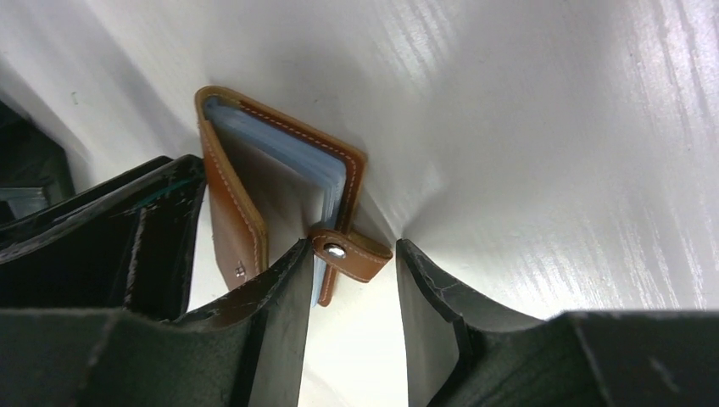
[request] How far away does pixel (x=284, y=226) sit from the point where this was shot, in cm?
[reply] approx. 15.5 centimetres
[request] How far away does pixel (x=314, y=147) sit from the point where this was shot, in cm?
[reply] approx. 13.7 centimetres
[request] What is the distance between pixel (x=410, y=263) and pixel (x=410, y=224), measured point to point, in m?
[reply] approx. 0.035 metres
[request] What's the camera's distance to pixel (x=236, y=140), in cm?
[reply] approx. 14.0 centimetres
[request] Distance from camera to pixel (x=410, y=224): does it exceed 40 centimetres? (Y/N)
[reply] N
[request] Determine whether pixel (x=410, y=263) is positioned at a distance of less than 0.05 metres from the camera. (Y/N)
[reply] N
